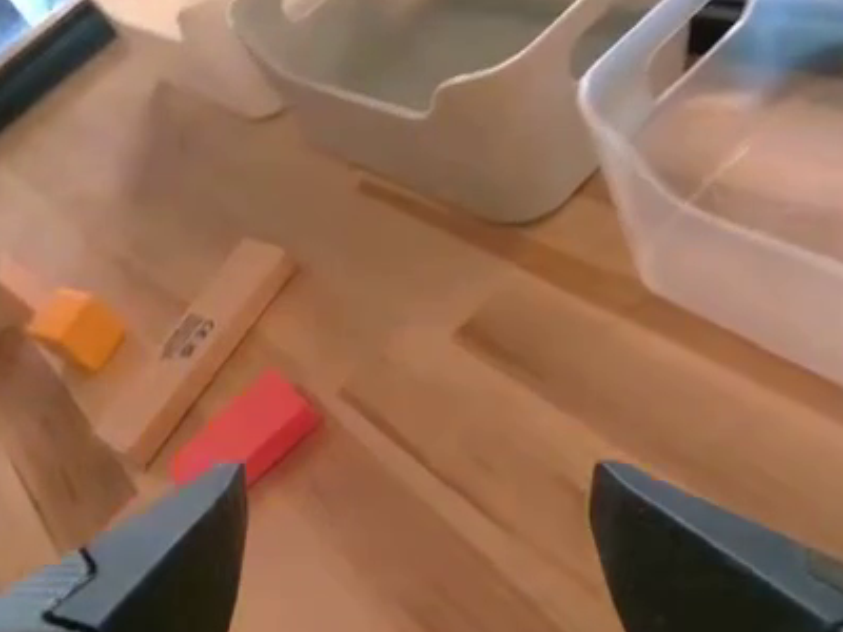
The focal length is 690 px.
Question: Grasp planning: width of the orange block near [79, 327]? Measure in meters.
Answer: 0.043 m.

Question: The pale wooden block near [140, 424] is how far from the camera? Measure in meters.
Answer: 0.312 m.

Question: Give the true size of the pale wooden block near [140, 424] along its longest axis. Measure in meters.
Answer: 0.123 m.

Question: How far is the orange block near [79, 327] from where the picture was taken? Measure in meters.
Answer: 0.345 m.

